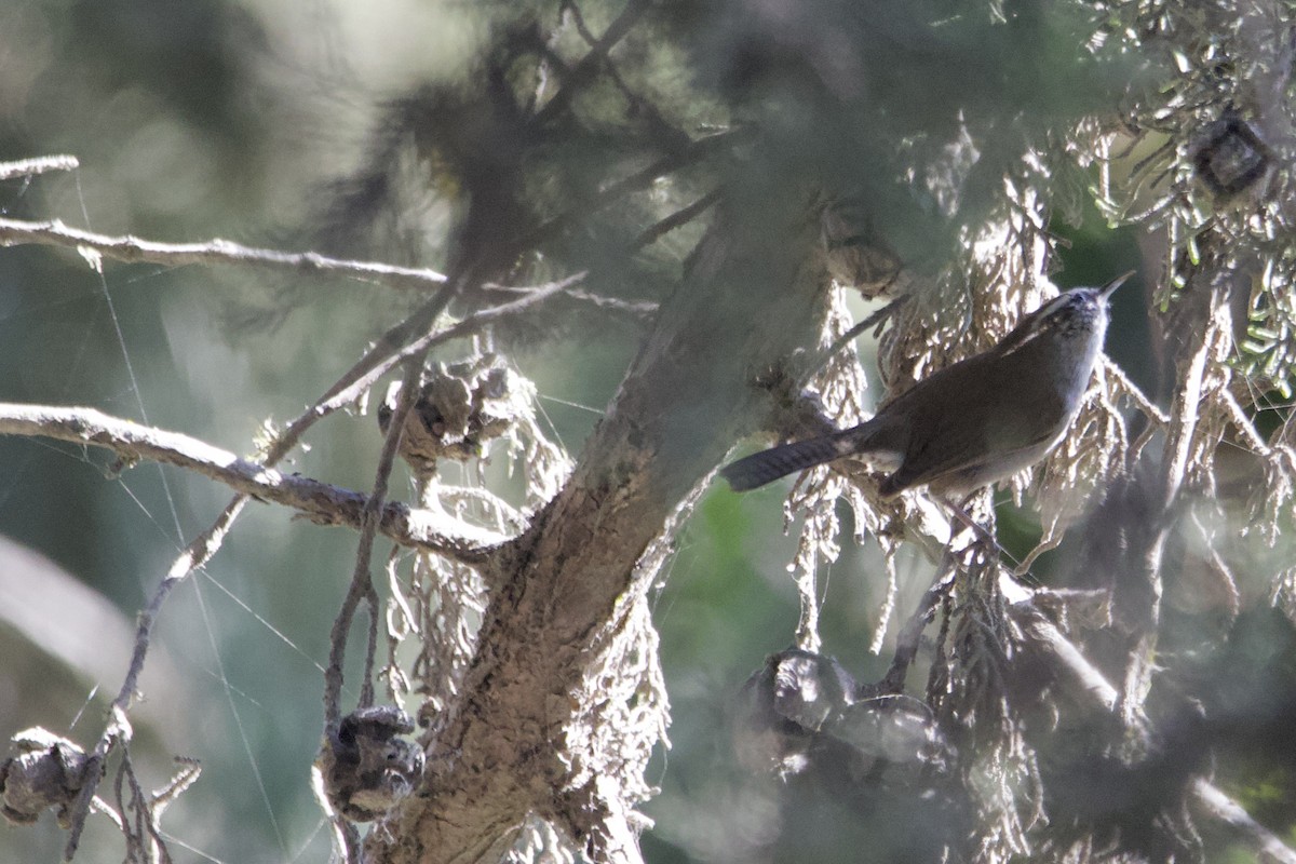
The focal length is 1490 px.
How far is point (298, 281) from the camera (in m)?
0.29
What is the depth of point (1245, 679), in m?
0.27
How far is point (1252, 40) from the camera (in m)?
0.30
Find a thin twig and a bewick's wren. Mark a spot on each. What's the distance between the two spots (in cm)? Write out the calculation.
Thin twig: pixel (365, 552), depth: about 37.0 cm
Bewick's wren: pixel (970, 408), depth: about 44.3 cm
Difference across the image: about 16.9 cm
Depth difference = 44.3 - 37.0 = 7.3 cm
Straight-line distance = sqrt(difference across the image^2 + depth difference^2) = sqrt(16.9^2 + 7.3^2) = 18.4 cm
